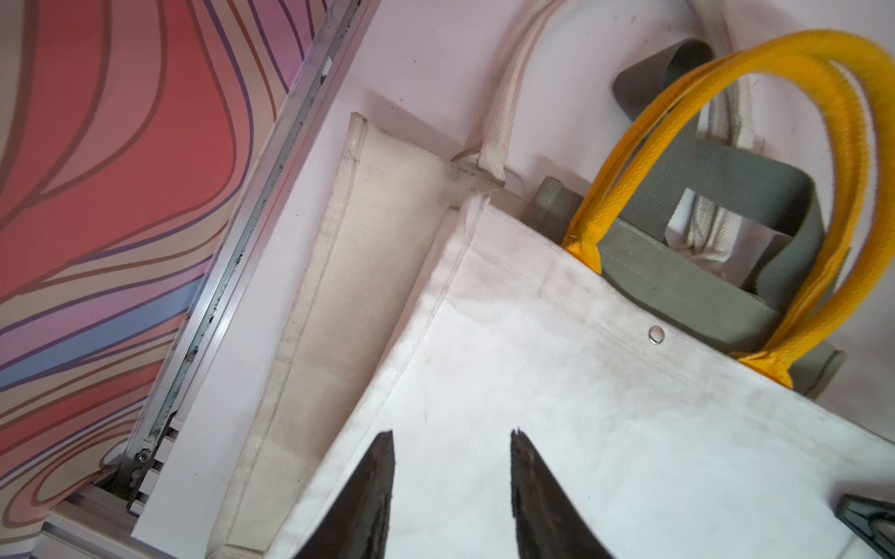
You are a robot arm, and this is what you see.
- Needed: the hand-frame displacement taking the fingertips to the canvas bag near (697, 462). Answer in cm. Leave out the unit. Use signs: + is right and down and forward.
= [15.6, 10.0, 6.3]
